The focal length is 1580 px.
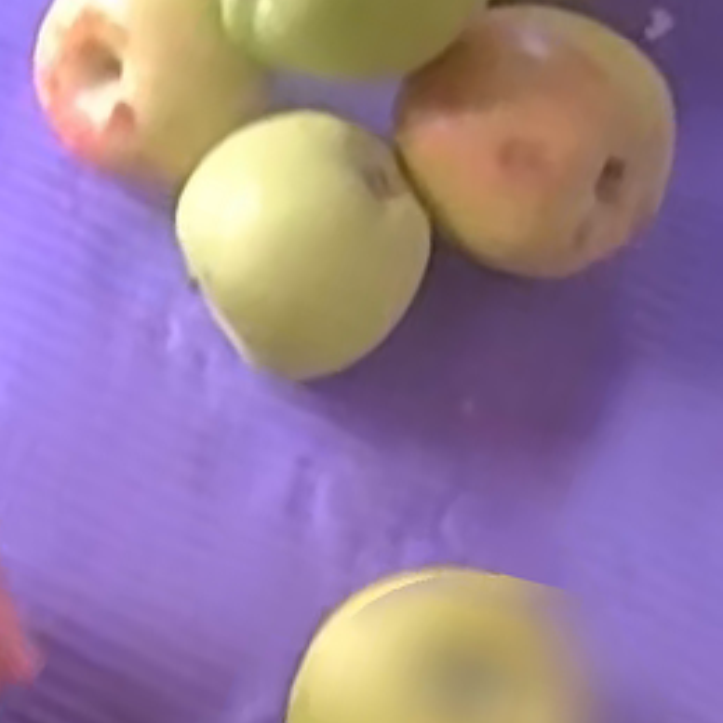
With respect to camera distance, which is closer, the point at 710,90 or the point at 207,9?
the point at 207,9

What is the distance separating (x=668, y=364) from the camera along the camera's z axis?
445 millimetres

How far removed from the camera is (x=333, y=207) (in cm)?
38.4

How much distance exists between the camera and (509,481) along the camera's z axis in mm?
426

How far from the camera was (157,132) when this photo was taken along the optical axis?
412 mm

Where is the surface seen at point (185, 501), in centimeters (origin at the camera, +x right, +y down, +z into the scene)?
(-4.6, 3.7, 41.5)

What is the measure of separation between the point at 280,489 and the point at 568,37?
5.35 inches

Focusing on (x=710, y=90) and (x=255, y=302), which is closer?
(x=255, y=302)

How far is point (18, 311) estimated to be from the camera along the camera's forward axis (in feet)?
1.409

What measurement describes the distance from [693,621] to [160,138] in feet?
0.617

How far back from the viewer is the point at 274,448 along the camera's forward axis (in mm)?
421

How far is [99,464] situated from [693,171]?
19.1 centimetres

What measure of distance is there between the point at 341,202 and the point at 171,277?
7.9cm

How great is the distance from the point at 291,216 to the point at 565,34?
0.085m

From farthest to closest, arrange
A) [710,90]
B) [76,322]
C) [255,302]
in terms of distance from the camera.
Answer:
[710,90]
[76,322]
[255,302]

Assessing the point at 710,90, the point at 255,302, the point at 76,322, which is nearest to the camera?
the point at 255,302

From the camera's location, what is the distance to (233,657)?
0.398 meters

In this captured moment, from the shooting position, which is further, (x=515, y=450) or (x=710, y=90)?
(x=710, y=90)

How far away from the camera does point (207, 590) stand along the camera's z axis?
40.5 cm

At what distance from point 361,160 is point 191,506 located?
0.330 feet

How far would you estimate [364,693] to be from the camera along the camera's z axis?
0.360m

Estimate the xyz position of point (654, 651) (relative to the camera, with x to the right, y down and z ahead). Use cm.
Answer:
(7.6, 7.6, 41.4)

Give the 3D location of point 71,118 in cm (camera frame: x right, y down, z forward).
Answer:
(-7.7, -6.4, 41.9)
